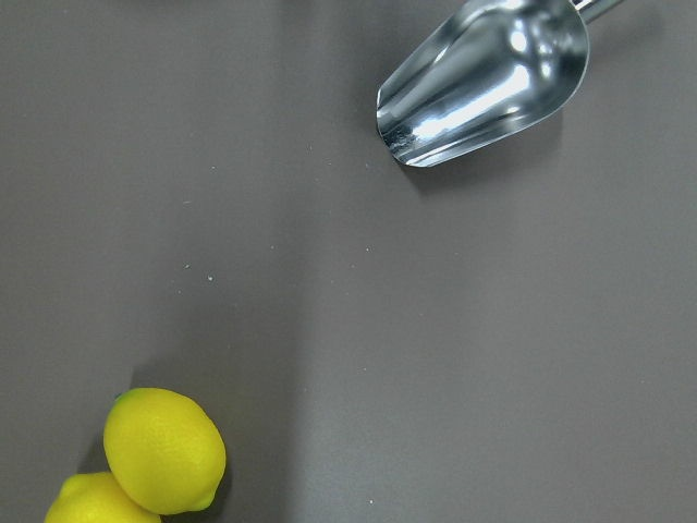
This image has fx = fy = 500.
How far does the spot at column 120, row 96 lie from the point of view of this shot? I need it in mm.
384 mm

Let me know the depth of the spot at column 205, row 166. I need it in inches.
14.9 in

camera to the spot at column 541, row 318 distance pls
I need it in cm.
36.7 cm

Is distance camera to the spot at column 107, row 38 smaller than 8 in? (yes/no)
no

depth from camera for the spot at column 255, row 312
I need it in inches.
14.7 in

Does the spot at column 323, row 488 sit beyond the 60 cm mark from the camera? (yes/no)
no

